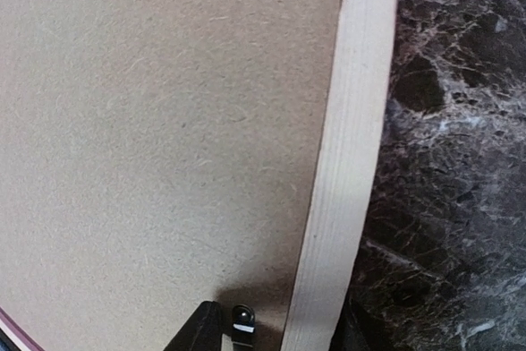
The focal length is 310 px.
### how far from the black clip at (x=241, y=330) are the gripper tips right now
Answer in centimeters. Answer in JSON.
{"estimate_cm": 1.5}

